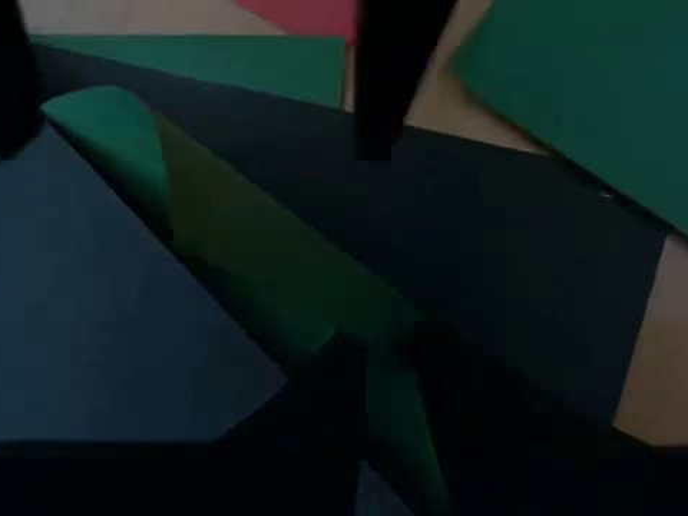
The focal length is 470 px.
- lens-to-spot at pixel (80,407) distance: 118 mm
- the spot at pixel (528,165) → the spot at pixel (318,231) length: 51 mm
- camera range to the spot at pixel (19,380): 120 mm
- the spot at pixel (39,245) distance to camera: 120 mm
